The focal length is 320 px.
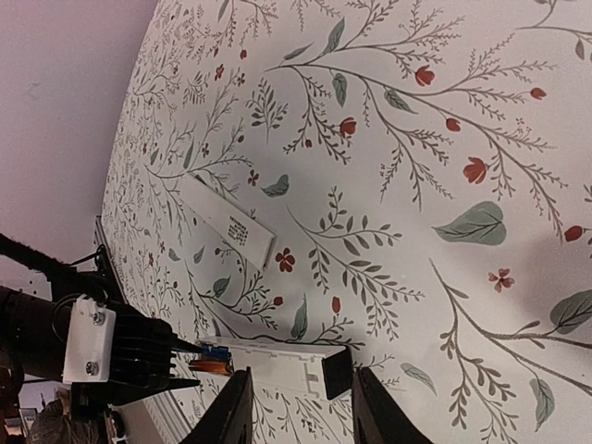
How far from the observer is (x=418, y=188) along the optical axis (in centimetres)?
14.5

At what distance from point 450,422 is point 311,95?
207mm

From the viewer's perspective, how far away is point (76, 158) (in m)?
0.58

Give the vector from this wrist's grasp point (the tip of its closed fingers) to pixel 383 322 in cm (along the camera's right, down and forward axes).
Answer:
(4.4, 0.1, 6.2)

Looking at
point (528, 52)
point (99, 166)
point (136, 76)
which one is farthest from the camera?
point (99, 166)

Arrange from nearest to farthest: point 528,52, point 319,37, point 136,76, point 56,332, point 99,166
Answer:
point 528,52 → point 56,332 → point 319,37 → point 136,76 → point 99,166

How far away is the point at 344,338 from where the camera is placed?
0.564 feet

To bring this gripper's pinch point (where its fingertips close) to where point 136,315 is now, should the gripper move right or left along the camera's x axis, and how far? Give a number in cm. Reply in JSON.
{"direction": "left", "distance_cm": 7.6}

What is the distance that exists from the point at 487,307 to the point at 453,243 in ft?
0.11

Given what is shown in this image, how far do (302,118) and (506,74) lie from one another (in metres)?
0.13

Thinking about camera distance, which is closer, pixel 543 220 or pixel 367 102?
pixel 543 220

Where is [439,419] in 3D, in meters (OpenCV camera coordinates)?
(0.072, 0.101, 0.127)

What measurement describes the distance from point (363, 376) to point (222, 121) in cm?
24.4

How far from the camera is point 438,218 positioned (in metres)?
0.14

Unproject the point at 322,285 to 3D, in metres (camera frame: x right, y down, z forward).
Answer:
(0.015, 0.039, 0.185)

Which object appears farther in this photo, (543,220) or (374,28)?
(374,28)

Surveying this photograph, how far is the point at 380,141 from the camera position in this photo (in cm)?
16.0

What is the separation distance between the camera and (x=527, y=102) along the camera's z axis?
0.11 metres

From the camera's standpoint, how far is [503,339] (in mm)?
112

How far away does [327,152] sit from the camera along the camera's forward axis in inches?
7.25

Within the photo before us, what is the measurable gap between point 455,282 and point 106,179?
695 millimetres

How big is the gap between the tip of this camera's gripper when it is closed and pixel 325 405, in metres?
0.11

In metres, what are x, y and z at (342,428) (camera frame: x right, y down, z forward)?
(0.028, 0.131, 0.168)

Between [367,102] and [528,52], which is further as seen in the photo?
[367,102]

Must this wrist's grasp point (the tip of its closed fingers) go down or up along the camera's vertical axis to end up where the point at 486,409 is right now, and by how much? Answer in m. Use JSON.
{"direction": "down", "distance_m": 0.036}

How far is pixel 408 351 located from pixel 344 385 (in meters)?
0.04

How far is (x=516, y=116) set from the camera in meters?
0.11
